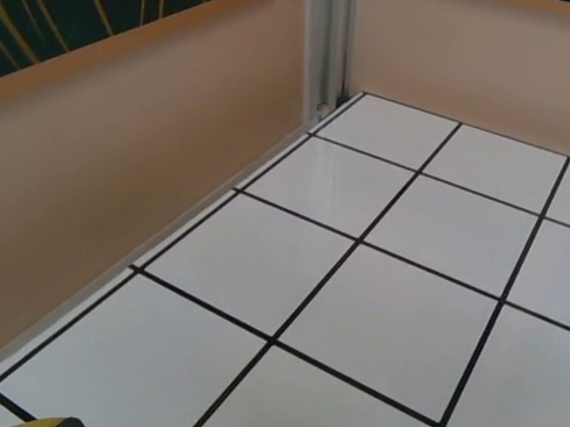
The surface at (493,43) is 7 cm above the table.
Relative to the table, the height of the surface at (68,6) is 13 cm.
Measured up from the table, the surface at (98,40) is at 11 cm.
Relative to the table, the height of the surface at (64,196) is 4 cm.
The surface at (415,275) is 0 cm above the table.
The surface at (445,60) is 4 cm above the table.
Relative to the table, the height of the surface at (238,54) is 7 cm.
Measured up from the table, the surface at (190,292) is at 0 cm.
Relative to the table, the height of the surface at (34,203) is 5 cm.
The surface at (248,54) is 6 cm above the table.
